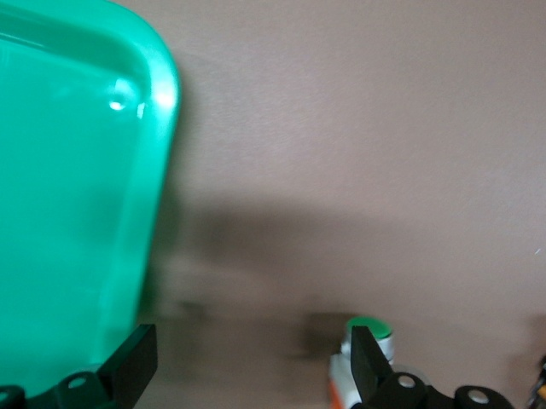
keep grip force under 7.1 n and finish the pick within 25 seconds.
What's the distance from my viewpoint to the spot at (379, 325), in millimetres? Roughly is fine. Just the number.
192
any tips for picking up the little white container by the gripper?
grip it gently around its sides and keep it upright so it doesn't tip over.
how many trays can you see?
just one
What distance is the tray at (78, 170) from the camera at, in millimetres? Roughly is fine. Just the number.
175
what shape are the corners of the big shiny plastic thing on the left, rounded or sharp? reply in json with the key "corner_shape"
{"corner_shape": "rounded"}
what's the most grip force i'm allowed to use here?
you need to keep the grip force under 7.1 n.
